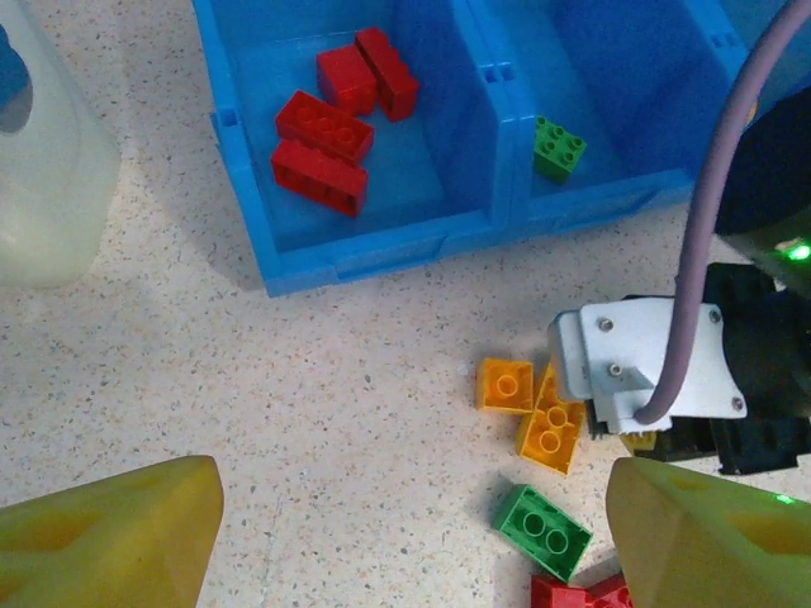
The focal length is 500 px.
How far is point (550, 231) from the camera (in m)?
0.339
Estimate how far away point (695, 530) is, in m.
0.066
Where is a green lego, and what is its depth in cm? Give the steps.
Location: (559, 148)
Opposite edges: (540, 172), (563, 130)
Apparent size = √((563 - 540)² + (172 - 130)²) = 48 px
Real size ≈ 3.5 cm
Depth = focal length × real size / apparent size = 500 × 3.5 / 48 = 36.5 cm
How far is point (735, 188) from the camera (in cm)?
16.2
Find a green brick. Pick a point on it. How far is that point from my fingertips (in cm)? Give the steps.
Where the fingertips would meet: at (412, 484), depth ≈ 9.3 cm
Green brick: at (541, 531), depth ≈ 28.1 cm
Ahead = object depth - fingertip depth = 28.1 - 9.3 = 18.8 cm
Right of the fingertips ≈ 7.7 cm
Down from the fingertips ≈ 9.7 cm
Distance = √(ahead² + right² + down²) = √(18.8² + 7.7² + 9.7²) = 22.5 cm
